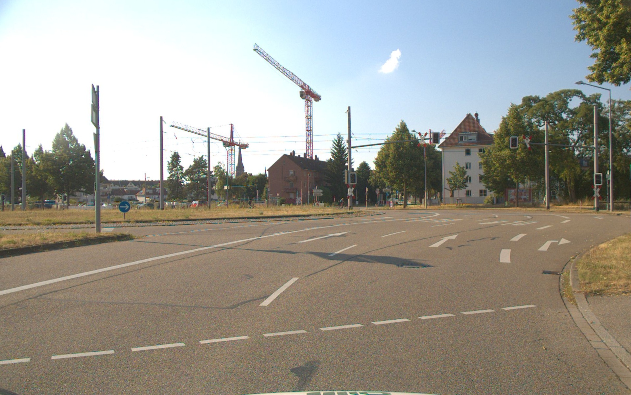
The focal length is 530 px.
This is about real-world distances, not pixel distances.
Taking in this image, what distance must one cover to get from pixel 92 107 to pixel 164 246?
5022 mm

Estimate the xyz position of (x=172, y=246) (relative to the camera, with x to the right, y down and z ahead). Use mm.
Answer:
(-4527, 1516, 16203)

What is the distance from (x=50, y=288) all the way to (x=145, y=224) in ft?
60.8

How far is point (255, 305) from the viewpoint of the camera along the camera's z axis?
741 cm

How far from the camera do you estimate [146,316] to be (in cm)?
670

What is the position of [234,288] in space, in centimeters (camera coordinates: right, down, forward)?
(-144, 149, 888)

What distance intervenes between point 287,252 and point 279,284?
17.6ft

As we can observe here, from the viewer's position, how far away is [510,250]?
14766 mm

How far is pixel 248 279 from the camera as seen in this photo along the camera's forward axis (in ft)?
32.0

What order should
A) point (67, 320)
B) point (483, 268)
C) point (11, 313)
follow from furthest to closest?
point (483, 268), point (11, 313), point (67, 320)

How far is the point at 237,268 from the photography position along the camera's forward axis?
37.0 ft

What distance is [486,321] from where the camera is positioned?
6.57m

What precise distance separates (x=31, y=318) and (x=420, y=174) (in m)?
70.6

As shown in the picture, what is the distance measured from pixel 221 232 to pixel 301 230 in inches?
133

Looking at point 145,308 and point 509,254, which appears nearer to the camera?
point 145,308

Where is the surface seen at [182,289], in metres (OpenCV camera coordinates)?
(-2.27, 1.49, 8.68)

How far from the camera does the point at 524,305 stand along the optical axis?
7.48 meters

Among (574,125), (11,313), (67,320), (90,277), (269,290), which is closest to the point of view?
(67,320)

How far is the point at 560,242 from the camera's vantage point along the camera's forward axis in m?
16.7

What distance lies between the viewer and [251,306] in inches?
290

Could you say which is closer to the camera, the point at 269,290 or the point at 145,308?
the point at 145,308

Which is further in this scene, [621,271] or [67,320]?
[621,271]

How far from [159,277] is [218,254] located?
402 cm
